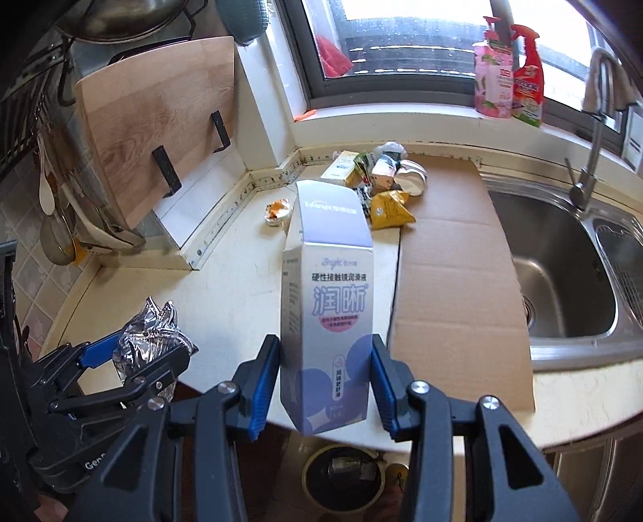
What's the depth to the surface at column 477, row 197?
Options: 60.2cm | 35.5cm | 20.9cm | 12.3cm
35.5cm
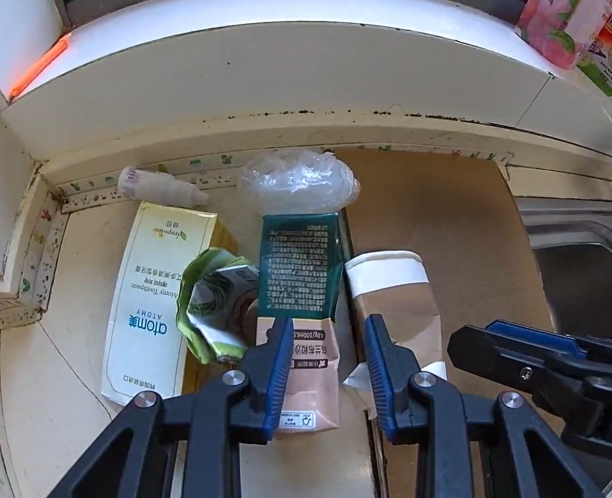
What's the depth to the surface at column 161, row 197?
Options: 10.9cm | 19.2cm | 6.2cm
19.2cm
